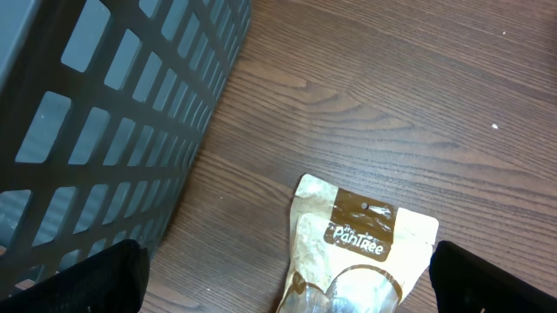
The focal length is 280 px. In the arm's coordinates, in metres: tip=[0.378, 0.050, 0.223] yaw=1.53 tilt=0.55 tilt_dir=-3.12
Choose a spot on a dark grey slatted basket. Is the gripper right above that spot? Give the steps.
Dark grey slatted basket: at (117, 64)
Spot straight below the gripper: (285, 206)
Error right in the picture: about -0.072 m
Error up in the picture: about 0.075 m
Picture right, in the arm's axes = (cos(yaw), sin(yaw)) = (cos(1.53), sin(1.53)) = (0.041, 0.999)
Picture up, in the arm's axes = (-sin(yaw), cos(yaw)) = (-0.999, 0.041)
Move = error right * picture right + error up * picture up = -0.072 * (0.041, 0.999) + 0.075 * (-0.999, 0.041) = (-0.078, -0.069) m
New position = tip + move = (0.378, 0.050) + (-0.078, -0.069) = (0.300, -0.019) m
Distance to move = sqrt((-0.078)^2 + (-0.069)^2) = 0.104 m
Lined up (within 0.02 m)? 0.104 >= 0.02, so no
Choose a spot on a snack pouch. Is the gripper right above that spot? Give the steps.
Snack pouch: at (362, 240)
Spot straight below the gripper: (285, 206)
Error right in the picture: about 0.082 m
Error up in the picture: about -0.034 m
Picture right, in the arm's axes = (cos(yaw), sin(yaw)) = (cos(1.53), sin(1.53)) = (0.041, 0.999)
Picture up, in the arm's axes = (-sin(yaw), cos(yaw)) = (-0.999, 0.041)
Move = error right * picture right + error up * picture up = 0.082 * (0.041, 0.999) + (-0.034) * (-0.999, 0.041) = (0.037, 0.081) m
New position = tip + move = (0.378, 0.050) + (0.037, 0.081) = (0.415, 0.131) m
Distance to move = sqrt(0.037^2 + 0.081^2) = 0.089 m
Lined up (within 0.02 m)? 0.089 >= 0.02, so no
